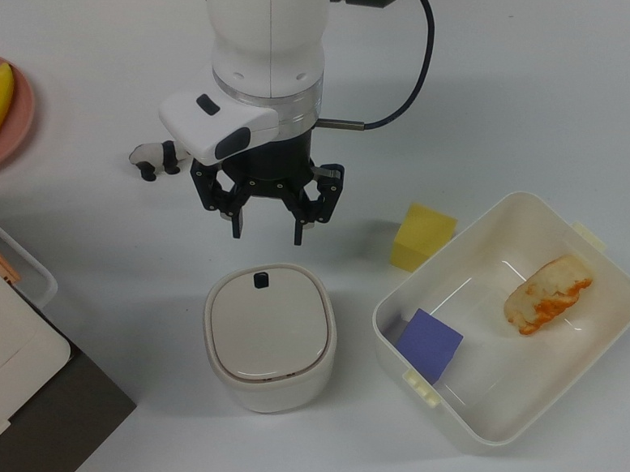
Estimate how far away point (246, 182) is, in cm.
65.6
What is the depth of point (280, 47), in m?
0.50
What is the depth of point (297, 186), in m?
0.67
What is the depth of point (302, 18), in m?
0.49
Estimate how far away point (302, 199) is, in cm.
69.4
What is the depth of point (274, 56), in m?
0.51
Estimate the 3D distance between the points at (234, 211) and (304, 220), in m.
0.07
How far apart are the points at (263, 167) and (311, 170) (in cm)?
6.6
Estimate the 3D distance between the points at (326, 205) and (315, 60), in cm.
17.6
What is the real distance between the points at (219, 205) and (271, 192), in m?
0.06
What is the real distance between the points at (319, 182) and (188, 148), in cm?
15.6
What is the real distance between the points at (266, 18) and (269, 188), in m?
0.22
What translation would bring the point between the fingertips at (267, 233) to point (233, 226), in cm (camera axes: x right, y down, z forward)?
-3.2, -0.6, -2.3
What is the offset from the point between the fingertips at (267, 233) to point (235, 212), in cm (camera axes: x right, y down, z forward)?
-2.7, -2.0, -4.4
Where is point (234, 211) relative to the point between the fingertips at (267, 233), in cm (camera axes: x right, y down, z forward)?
-2.7, -2.0, -4.5
